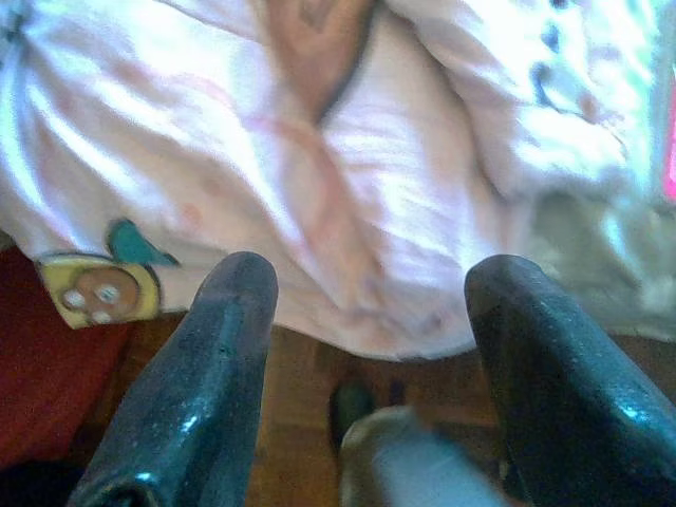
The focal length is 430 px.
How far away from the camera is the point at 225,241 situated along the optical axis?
0.256 metres

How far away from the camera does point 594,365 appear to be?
6.1 cm

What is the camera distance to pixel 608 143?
250 mm

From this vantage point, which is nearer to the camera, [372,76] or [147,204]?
[372,76]

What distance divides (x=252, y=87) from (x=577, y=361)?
21.9 cm

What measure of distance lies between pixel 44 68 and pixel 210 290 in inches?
9.59

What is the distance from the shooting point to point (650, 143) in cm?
25.8

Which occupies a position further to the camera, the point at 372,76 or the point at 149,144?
the point at 149,144

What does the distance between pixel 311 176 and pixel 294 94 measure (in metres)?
0.045

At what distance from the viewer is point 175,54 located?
24.4cm

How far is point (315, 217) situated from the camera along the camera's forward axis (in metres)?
0.230

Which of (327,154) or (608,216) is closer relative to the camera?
(327,154)

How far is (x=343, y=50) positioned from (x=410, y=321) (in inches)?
5.89

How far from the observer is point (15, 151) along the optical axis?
252mm

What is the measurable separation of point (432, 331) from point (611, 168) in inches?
5.67

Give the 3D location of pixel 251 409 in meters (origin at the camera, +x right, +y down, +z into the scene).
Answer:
(-0.016, 0.028, 0.078)

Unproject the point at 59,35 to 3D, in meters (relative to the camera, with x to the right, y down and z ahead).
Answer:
(-0.158, -0.123, 0.239)

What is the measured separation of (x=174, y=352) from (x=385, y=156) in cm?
17.5

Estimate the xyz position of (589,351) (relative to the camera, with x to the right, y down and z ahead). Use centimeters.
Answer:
(3.7, 1.4, 6.4)

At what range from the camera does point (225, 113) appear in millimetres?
240

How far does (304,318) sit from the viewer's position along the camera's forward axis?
27.6 centimetres
